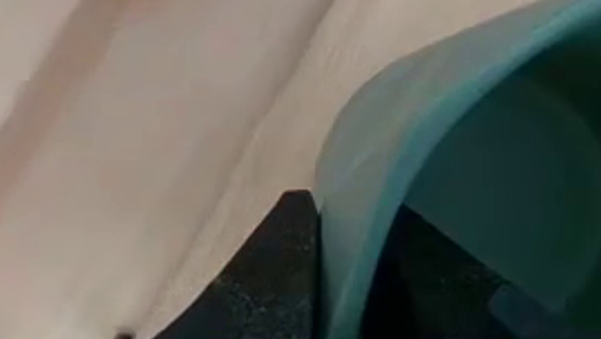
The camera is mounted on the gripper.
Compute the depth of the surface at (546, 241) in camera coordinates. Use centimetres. ~17.1 cm.
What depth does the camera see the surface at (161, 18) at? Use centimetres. ~23.3 cm.
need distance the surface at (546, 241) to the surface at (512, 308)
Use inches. ~4.2 in.
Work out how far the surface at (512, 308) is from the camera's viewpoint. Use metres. ~0.071 m.
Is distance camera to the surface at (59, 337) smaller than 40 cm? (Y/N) Y.
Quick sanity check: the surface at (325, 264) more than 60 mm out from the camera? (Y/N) Y.
